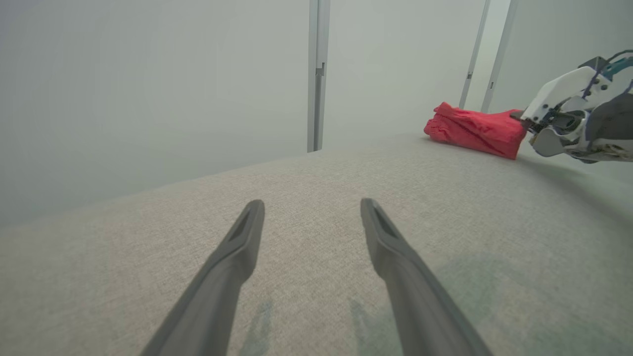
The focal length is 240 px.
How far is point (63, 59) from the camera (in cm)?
36.4
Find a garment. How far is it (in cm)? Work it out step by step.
Pixel: (472, 129)
Edge pixels: (434, 115), (523, 137)
Apparent size = sqrt((523 - 434)**2 + (137 - 115)**2) = 92 px
Actual size ~ 15.0 cm
Depth = focal length * actual size / apparent size = 240 * 15.0 / 92 = 39.1 cm
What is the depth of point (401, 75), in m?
0.900
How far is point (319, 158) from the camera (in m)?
0.357
